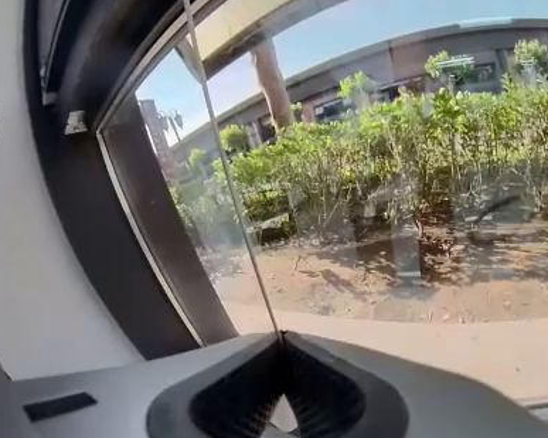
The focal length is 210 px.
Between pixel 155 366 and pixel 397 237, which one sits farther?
pixel 397 237

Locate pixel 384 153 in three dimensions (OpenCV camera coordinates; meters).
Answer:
(0.579, -0.349, 1.026)

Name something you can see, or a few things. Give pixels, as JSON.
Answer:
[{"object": "pull cord", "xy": [231, 186]}]

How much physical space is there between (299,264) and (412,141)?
878 mm

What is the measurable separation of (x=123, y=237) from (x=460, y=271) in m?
1.113

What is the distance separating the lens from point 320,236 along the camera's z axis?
1354 millimetres

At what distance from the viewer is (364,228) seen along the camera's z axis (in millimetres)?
1224

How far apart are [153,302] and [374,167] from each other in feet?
3.790

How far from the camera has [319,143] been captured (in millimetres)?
1137

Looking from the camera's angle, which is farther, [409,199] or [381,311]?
[409,199]

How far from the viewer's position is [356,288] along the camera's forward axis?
0.863m

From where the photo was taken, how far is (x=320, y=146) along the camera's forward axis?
114.6cm

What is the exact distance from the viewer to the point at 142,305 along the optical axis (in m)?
0.407

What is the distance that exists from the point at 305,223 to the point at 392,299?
802 millimetres

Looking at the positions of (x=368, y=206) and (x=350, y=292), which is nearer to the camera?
(x=350, y=292)

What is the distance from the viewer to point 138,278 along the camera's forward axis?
1.328ft

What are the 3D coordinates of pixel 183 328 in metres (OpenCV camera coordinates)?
(-0.221, 0.261, 0.463)

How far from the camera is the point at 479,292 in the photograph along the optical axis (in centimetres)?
55.6
